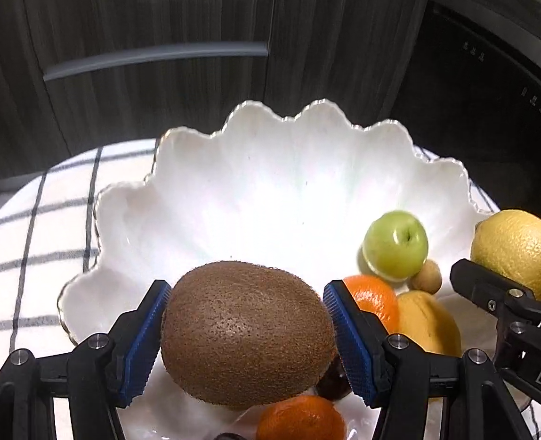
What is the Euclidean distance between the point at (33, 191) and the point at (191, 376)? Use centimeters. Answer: 26.4 centimeters.
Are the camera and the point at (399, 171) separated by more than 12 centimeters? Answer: Yes.
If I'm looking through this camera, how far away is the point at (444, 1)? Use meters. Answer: 0.455 meters.
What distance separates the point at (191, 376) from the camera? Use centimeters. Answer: 7.5 centimeters.
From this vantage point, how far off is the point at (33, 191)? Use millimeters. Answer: 215 millimeters.
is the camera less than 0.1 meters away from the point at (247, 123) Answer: No.
